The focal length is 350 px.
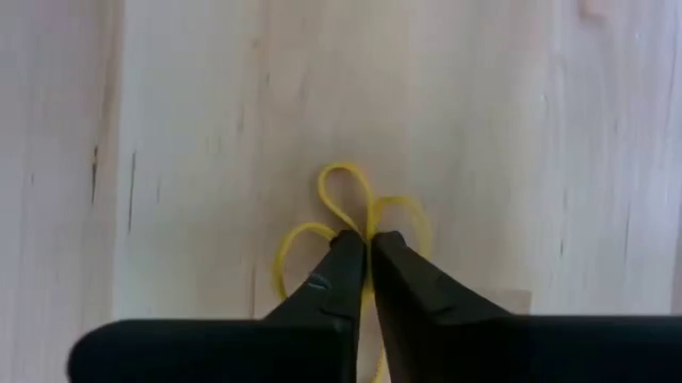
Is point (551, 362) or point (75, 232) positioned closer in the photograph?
point (551, 362)

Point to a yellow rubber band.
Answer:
(346, 217)

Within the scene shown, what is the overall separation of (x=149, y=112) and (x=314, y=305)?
60mm

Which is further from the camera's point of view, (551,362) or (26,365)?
(26,365)

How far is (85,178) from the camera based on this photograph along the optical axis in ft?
0.269

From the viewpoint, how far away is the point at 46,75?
7.9 cm

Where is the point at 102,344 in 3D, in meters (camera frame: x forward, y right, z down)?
(0.034, -0.023, 0.015)

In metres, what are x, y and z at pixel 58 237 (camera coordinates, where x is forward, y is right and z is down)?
(0.083, -0.068, 0.012)

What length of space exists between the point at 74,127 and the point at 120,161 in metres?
0.013

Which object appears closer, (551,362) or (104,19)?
(551,362)

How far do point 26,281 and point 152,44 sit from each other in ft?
0.215

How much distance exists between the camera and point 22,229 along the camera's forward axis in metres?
0.083

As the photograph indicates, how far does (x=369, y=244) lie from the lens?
0.094 m

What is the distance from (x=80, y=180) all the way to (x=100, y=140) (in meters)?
0.011

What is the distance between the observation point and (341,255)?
3.28 inches

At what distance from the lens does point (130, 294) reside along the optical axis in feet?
0.279

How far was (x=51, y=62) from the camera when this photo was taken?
7.9 cm

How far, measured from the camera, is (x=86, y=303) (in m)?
0.085
